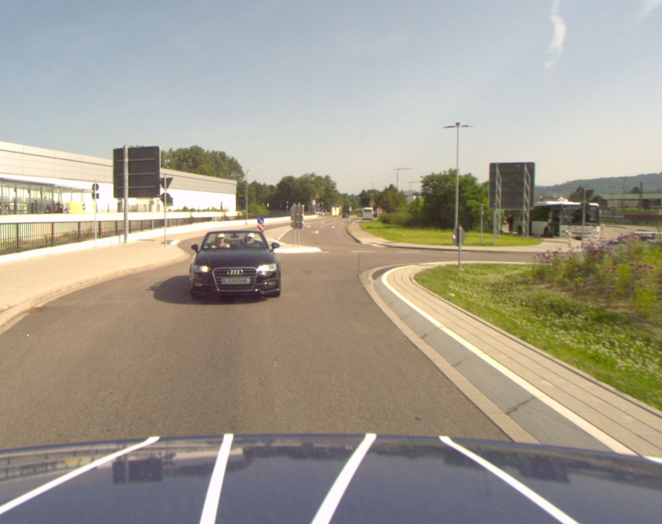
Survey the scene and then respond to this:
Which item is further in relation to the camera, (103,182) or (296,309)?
(103,182)

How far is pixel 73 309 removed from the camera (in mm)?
7372

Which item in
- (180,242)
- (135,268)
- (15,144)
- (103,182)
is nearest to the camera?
(135,268)

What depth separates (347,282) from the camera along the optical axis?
12.3 metres

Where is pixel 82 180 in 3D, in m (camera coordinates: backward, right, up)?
(-43.81, -29.28, 9.39)

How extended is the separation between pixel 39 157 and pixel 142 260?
33.5 m

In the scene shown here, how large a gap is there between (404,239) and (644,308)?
30142mm

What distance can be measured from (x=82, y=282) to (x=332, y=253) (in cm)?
1536

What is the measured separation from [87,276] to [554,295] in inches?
440

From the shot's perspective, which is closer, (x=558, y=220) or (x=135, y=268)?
(x=135, y=268)

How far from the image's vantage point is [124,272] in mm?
11890

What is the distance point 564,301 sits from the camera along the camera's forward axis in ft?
30.8

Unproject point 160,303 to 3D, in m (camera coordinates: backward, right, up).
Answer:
(-8.13, -3.52, -0.88)

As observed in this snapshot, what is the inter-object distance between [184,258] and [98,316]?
10.1 meters

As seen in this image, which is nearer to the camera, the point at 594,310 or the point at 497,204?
the point at 594,310

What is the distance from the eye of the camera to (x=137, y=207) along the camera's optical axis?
181 ft

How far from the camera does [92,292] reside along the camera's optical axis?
9272 mm

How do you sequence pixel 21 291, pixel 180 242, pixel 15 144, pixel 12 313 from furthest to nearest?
pixel 15 144 > pixel 180 242 > pixel 21 291 > pixel 12 313

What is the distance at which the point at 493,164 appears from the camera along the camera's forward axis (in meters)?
36.2

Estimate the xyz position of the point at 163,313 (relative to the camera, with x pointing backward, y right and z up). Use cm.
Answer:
(-735, -310, -96)

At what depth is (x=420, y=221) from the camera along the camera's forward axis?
190 ft

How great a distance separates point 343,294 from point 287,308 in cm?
205

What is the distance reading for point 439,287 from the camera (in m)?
11.3
